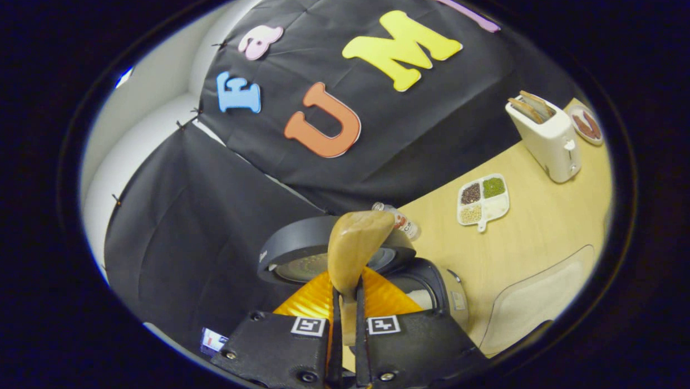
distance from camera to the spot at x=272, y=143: 29.1 inches
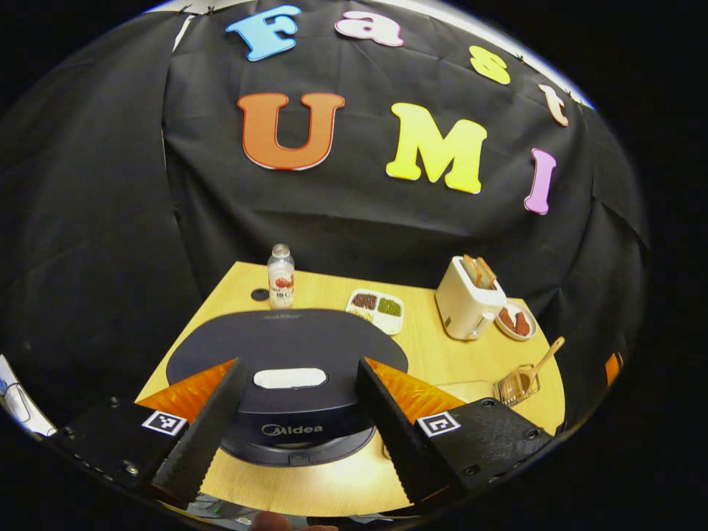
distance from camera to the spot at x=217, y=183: 24.1 inches
